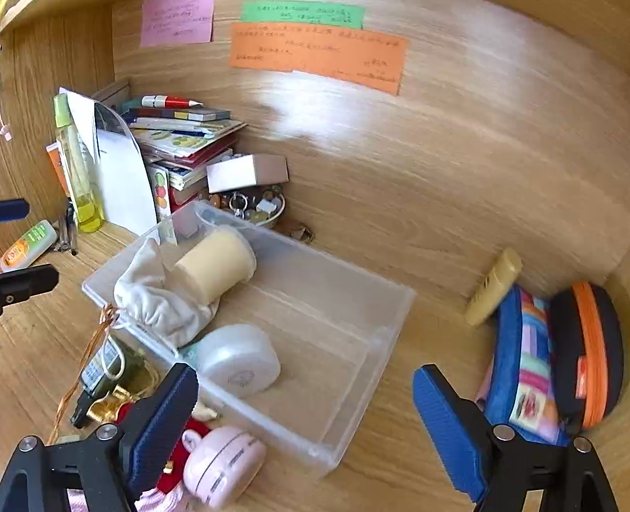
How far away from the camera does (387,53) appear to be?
252 millimetres

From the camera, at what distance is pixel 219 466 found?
5.76 inches

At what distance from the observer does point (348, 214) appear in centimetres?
38.0

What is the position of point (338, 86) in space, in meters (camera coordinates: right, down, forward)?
(0.026, -0.182, 0.295)

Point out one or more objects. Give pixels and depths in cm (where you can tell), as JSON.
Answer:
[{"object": "white cloth pouch", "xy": [158, 301], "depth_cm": 22.7}, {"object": "clear plastic bin", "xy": [388, 316]}, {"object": "dark green bottle", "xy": [96, 368], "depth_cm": 19.3}, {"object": "white round case", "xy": [238, 358], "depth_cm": 20.4}, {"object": "yellow tube", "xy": [493, 286], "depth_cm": 29.0}, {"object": "pink round gadget", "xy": [223, 466], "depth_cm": 14.7}]

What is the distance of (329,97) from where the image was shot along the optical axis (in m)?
0.31

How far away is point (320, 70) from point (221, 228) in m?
0.20

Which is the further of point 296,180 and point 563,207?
point 296,180

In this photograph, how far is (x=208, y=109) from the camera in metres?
0.35

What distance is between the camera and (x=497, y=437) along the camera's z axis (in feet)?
0.20

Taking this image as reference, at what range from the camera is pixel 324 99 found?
1.020 feet

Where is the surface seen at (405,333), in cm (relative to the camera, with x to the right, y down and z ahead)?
(9.9, 8.2, 31.6)

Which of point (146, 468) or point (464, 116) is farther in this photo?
point (464, 116)

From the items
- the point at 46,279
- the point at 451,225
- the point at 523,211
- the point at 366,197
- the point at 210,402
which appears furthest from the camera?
the point at 366,197

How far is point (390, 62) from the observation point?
257 mm

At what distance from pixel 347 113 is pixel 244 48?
0.15 m

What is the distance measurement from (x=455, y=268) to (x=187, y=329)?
30.9cm

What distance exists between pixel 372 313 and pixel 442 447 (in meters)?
0.21
